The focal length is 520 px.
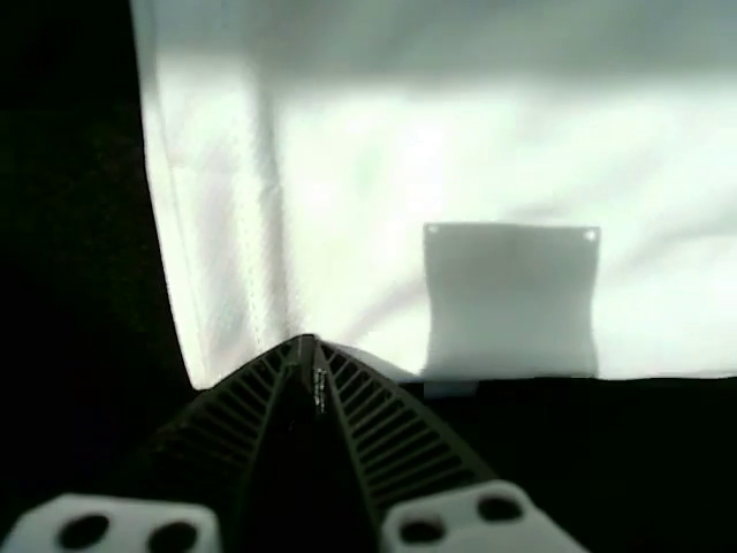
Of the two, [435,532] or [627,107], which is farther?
[627,107]

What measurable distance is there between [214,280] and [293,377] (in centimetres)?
3.2

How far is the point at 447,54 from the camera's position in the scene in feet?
0.363

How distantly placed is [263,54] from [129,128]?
36 mm

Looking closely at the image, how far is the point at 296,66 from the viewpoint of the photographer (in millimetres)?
110

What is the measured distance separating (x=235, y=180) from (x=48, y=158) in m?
0.044

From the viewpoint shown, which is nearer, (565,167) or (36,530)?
(36,530)

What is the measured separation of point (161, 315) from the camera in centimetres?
13.8

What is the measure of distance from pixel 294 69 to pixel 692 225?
0.319 feet

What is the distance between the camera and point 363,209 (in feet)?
0.401

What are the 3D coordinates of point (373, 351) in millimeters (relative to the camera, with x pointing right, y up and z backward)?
(4, -21, -135)

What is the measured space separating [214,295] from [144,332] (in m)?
0.027

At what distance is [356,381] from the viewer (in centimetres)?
11.4

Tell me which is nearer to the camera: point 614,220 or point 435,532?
point 435,532

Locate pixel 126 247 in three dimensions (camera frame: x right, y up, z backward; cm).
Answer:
(-5.7, 0.6, -13.1)

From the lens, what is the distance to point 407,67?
11.1 centimetres

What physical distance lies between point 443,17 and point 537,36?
2.0 cm

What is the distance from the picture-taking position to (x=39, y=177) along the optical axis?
123 millimetres

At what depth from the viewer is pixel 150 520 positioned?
0.236 ft

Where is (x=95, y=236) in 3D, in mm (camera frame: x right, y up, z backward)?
(-64, 8, -130)

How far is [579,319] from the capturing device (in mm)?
131
